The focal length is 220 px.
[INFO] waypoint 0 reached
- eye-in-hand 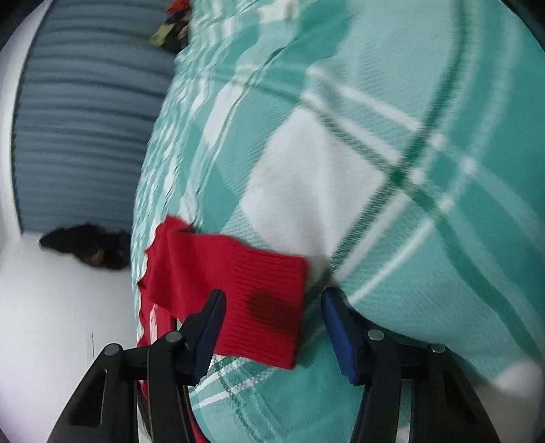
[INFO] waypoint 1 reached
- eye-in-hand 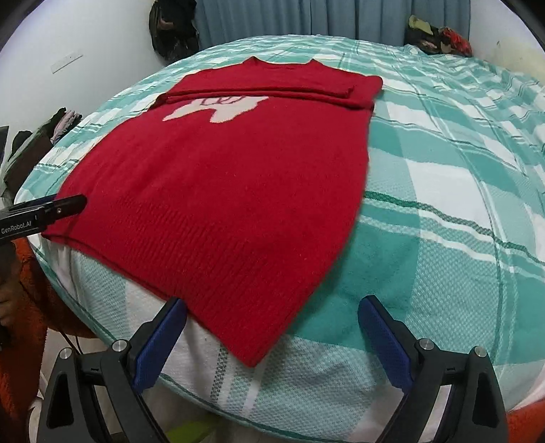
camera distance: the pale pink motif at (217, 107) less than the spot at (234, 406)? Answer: no
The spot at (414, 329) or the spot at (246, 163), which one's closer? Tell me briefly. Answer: I'd say the spot at (414, 329).
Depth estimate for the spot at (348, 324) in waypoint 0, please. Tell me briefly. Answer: Depth: 0.08 metres.
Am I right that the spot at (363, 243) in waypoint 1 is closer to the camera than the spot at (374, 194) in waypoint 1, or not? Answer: yes
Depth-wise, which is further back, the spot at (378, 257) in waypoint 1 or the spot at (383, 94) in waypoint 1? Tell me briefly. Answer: It's the spot at (383, 94) in waypoint 1.
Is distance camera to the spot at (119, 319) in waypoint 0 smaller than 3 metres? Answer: yes
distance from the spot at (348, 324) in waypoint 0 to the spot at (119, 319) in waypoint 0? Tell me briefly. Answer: approx 2.68 metres
